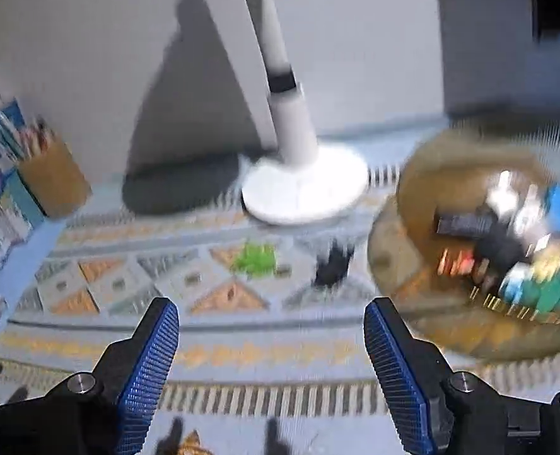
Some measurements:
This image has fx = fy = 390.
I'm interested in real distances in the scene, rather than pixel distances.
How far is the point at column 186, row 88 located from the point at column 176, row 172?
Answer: 13.6 centimeters
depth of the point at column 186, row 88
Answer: 51.1 centimeters
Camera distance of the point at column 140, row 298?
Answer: 40.6 centimeters
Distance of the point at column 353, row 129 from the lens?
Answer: 52.9 centimeters
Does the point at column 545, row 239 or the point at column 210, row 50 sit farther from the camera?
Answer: the point at column 210, row 50
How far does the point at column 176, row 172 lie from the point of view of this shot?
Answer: 58.3 centimeters
